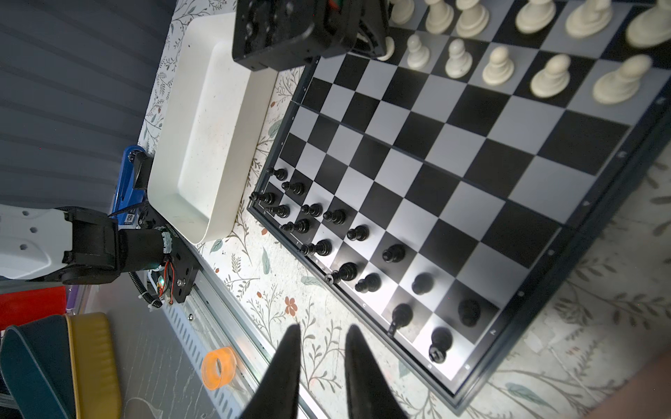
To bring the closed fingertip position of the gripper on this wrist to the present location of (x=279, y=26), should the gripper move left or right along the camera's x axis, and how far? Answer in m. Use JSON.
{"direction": "left", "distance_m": 0.020}

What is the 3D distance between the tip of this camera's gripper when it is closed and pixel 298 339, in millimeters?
13

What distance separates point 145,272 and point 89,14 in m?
0.46

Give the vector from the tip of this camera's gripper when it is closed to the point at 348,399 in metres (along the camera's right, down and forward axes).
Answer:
(0.010, 0.015, -0.011)

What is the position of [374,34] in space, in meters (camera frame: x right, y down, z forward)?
(0.032, -0.101, 0.149)

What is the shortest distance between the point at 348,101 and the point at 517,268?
0.17 metres

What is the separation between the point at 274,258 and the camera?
0.898ft

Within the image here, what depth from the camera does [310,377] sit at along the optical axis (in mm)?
233

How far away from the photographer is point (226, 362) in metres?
0.29

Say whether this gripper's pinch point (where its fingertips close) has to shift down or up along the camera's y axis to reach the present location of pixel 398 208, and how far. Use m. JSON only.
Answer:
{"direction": "up", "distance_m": 0.047}

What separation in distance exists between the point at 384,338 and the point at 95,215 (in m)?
0.38

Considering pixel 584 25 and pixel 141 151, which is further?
pixel 141 151

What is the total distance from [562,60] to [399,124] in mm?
90

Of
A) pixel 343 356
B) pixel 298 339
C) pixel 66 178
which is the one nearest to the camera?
pixel 298 339

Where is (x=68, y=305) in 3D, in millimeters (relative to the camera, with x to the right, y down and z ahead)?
(-765, 286, 704)

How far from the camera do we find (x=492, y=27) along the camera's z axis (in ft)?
0.51

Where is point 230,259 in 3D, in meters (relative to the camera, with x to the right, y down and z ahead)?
(-0.126, 0.070, 0.317)

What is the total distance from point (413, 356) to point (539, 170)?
5.43 inches

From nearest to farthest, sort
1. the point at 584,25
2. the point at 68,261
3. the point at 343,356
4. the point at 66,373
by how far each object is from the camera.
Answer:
the point at 584,25 < the point at 343,356 < the point at 68,261 < the point at 66,373

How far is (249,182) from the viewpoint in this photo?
30.9 centimetres

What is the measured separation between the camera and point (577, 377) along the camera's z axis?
13.6cm

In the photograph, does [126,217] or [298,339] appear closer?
[298,339]

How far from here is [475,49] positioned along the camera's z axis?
0.526 ft

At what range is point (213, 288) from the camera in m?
0.33

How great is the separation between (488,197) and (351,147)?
0.11 metres

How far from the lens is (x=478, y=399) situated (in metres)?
0.16
